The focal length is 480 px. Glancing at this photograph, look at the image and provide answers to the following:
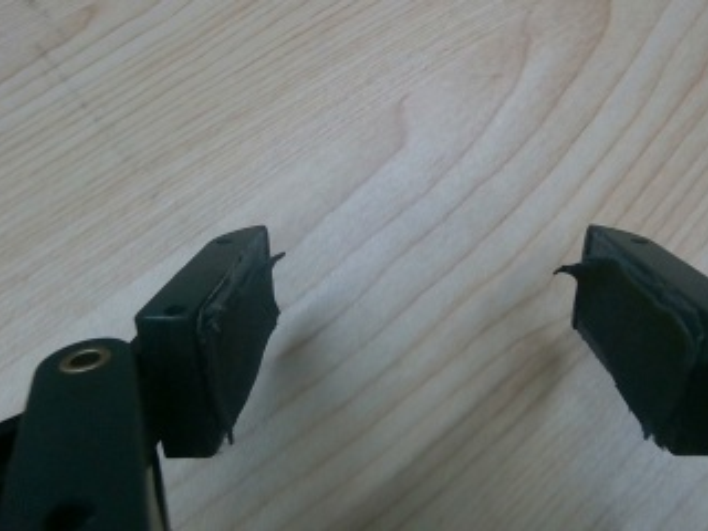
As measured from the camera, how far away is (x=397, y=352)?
0.111 meters

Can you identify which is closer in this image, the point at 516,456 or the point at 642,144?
the point at 516,456

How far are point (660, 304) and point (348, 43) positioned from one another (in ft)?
0.386

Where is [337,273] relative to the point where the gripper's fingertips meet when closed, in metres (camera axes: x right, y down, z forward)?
(-0.023, 0.000, 0.009)

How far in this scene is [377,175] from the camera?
129mm

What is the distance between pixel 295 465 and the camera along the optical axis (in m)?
0.103

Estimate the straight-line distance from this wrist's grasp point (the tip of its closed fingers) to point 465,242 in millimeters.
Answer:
16

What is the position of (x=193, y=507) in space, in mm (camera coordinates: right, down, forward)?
(-33, 50, 102)

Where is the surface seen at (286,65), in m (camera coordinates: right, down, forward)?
(-0.020, -0.060, 0.145)

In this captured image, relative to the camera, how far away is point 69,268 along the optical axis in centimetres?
12.4

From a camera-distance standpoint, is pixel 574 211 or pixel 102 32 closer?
pixel 574 211

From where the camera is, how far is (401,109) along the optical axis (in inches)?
5.39

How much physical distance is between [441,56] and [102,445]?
0.436 ft

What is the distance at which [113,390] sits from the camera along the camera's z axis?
0.063 m

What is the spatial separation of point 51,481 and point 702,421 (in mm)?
85

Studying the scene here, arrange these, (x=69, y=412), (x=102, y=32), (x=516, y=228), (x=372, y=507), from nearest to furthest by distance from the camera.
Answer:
(x=69, y=412), (x=372, y=507), (x=516, y=228), (x=102, y=32)

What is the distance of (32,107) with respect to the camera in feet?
0.472

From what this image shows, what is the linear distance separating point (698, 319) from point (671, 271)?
0.011m

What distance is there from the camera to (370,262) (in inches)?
4.71

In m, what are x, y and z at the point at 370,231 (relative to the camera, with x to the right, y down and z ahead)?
(0.005, -0.009, 0.123)

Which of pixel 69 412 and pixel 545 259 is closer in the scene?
pixel 69 412

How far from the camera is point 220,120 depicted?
0.139 meters

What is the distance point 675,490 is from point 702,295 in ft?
0.177

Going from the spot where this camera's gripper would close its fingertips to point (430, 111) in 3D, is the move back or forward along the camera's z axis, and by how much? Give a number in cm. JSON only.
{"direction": "forward", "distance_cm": 2.5}

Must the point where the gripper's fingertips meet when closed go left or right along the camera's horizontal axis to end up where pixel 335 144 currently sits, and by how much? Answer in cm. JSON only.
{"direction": "left", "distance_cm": 2.4}

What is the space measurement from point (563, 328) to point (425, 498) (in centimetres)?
4.9

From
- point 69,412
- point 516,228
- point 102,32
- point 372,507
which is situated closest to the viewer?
point 69,412
